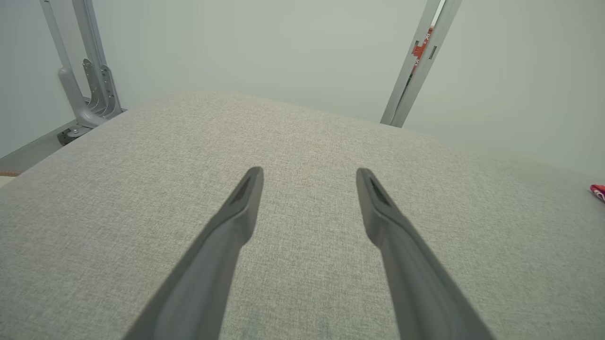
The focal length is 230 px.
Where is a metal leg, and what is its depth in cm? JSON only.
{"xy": [97, 105], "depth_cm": 83.3}
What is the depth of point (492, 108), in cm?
67.4
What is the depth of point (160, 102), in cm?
38.9
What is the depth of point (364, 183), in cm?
9.4
